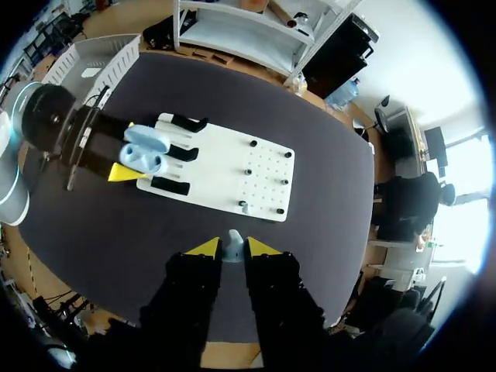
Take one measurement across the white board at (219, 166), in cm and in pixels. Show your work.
Physical size ~ 15.4 cm
Edges: (210, 207), (229, 129)
Size in pixels = sqrt((229 - 210)**2 + (207 - 129)**2) = 80 px
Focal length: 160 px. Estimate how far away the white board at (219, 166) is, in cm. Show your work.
Distance from the camera = focal length * physical size / size in pixels = 160 * 15.4 / 80 = 30.8 cm
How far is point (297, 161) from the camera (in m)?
0.353
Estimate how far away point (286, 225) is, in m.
0.323
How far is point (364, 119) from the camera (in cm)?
162.5
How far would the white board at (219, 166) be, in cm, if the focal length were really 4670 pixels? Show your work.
Distance from the camera = focal length * physical size / size in pixels = 4670 * 15.4 / 80 = 899.0 cm
